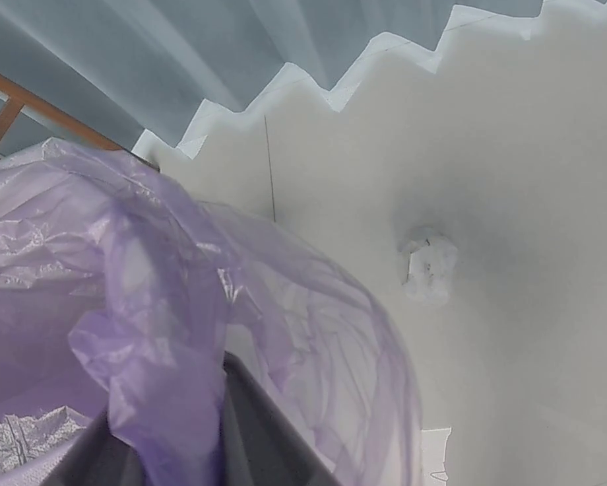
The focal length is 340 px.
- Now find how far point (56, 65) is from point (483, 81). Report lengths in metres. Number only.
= 0.834
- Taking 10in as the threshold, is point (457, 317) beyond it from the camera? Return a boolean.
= true
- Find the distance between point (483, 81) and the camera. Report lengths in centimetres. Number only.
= 58.5
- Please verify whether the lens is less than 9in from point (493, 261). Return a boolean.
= false
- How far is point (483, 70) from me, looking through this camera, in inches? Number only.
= 23.2
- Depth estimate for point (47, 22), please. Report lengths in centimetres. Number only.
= 38.4
